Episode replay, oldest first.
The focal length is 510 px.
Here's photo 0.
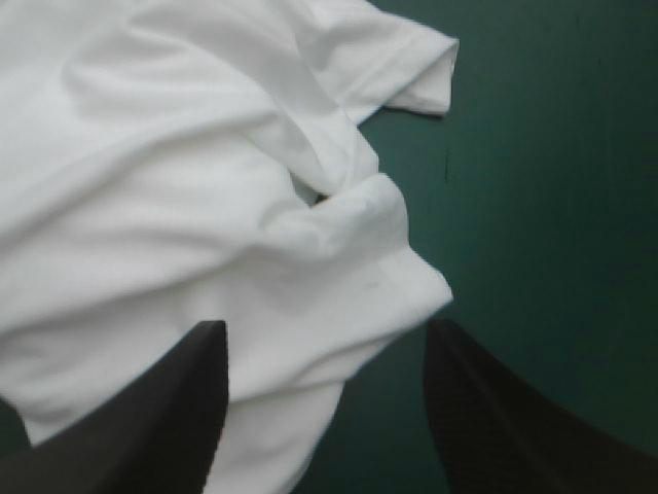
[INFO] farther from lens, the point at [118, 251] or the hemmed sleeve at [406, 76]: the hemmed sleeve at [406, 76]
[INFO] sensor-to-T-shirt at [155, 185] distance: 26.1 cm
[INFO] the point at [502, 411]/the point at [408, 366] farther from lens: the point at [408, 366]
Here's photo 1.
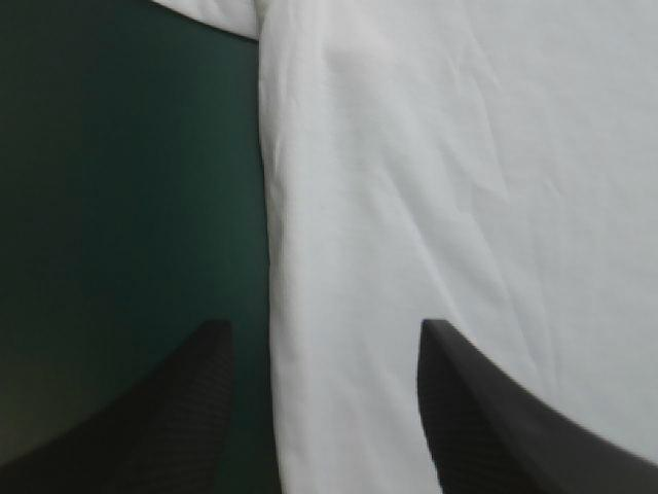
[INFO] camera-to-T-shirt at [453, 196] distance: 24.1 cm
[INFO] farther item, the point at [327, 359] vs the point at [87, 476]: the point at [327, 359]
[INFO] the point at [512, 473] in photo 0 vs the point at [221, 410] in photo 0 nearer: the point at [512, 473] in photo 0
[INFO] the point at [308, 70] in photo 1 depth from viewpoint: 24.6 cm
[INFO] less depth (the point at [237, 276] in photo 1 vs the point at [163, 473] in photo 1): the point at [163, 473] in photo 1
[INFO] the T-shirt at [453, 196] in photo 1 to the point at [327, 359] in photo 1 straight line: 9.5 cm
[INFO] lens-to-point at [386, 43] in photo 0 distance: 29.8 cm
